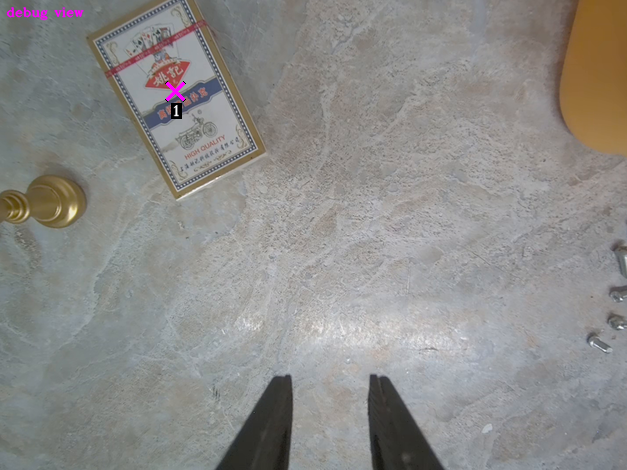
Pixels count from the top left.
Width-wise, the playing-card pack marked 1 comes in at 0.053 m.
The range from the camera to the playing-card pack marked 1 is 0.155 m.
